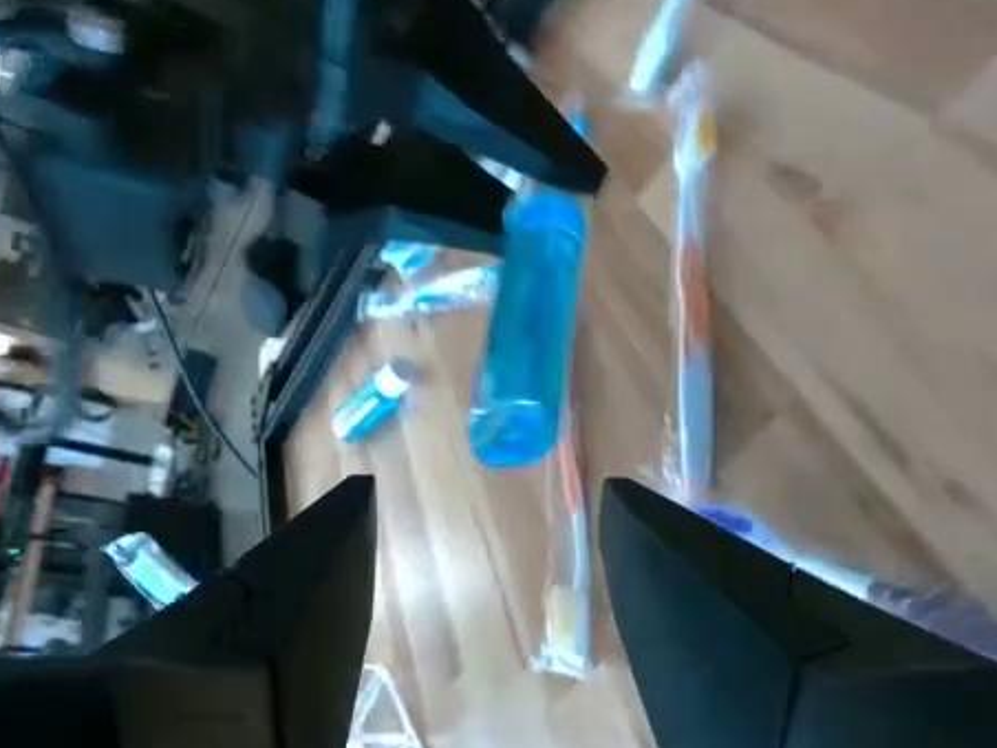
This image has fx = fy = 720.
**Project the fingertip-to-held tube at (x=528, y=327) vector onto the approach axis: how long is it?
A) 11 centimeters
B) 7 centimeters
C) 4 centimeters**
B) 7 centimeters

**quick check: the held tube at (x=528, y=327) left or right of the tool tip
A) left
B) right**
B) right

